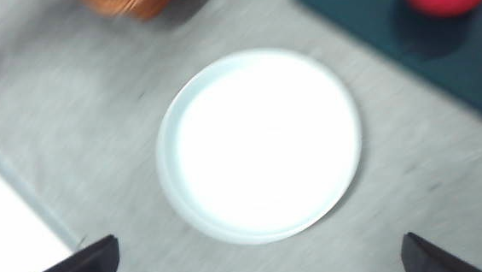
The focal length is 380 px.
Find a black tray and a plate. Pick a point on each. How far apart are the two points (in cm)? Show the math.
Black tray: pixel (472, 54), depth ≈ 35.7 cm
Plate: pixel (259, 141), depth ≈ 36.9 cm
Gap across the image ≈ 21.2 cm
Depth gap = 36.9 − 35.7 = 1.2 cm
Total distance = √(gap across the image² + depth gap²) = √(21.2² + 1.2²) = 21.2 cm
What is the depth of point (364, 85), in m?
0.37
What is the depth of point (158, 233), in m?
0.36
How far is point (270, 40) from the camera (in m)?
0.40
